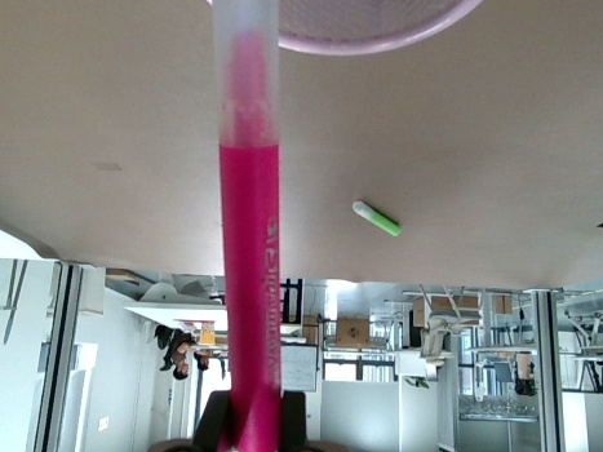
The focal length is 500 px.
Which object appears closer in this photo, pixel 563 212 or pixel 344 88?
pixel 344 88

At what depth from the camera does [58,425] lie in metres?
1.064

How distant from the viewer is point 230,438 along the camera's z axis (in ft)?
0.466

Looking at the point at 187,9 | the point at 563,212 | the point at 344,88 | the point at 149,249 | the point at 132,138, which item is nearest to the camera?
the point at 187,9

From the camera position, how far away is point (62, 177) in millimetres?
585

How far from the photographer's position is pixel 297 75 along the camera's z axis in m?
0.358

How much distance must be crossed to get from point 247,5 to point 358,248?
0.748 meters

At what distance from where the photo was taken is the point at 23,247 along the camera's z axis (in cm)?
98.7

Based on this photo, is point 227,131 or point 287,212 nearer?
point 227,131

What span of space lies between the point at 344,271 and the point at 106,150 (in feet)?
2.125

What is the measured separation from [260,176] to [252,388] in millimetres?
59

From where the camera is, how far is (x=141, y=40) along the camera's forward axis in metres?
0.327

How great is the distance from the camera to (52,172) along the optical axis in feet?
1.864

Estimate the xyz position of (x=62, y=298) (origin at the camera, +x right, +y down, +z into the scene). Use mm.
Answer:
(-538, 165, 1107)

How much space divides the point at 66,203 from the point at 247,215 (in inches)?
25.04

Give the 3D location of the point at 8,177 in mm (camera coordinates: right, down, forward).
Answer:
(-354, -59, 595)

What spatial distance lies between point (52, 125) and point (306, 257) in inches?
22.01

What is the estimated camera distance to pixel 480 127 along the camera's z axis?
1.371ft

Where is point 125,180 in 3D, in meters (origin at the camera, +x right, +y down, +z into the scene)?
(-0.207, -0.054, 0.585)

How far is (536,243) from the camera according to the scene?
76.5 centimetres

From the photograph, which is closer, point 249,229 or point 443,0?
point 249,229

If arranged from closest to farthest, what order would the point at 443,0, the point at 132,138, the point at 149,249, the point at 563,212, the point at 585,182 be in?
the point at 443,0, the point at 132,138, the point at 585,182, the point at 563,212, the point at 149,249

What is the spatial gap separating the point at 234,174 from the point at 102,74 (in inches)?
11.59
